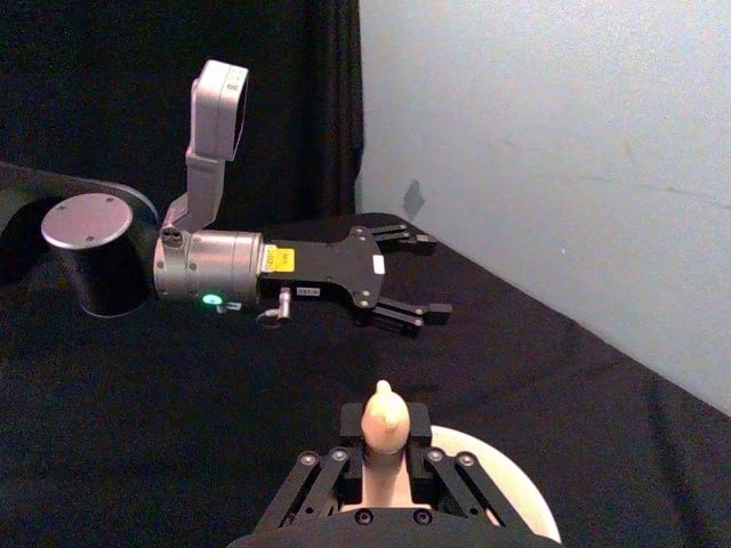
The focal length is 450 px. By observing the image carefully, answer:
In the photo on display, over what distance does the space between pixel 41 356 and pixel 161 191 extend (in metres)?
0.493

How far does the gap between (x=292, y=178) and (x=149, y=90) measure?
310 millimetres

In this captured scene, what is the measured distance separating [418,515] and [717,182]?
424mm

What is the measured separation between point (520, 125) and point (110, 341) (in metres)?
0.535

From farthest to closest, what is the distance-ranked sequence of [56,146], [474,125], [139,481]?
[56,146], [474,125], [139,481]

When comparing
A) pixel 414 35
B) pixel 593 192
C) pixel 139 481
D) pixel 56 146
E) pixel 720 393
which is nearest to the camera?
pixel 139 481

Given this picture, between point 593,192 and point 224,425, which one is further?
point 593,192

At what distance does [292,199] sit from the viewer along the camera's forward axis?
0.978m

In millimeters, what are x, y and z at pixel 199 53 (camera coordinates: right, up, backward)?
(-293, 396, -798)

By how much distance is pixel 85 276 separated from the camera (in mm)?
305

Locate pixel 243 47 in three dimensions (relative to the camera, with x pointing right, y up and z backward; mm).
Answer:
(-220, 419, -824)

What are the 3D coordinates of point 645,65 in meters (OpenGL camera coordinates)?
(0.262, 0.194, -0.413)

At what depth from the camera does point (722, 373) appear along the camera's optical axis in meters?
0.403

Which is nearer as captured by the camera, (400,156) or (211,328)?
(211,328)

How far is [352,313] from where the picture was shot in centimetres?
34.0

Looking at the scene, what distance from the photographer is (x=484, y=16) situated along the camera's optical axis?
1.895 feet

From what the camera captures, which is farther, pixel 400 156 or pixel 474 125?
pixel 400 156

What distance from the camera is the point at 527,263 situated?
0.593 metres

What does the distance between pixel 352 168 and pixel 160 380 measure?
66.0cm

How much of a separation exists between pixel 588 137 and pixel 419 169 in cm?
33.2

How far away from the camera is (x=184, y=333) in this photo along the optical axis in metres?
0.488

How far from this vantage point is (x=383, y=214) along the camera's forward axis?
874mm

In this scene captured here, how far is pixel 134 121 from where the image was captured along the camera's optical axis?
31.40 inches
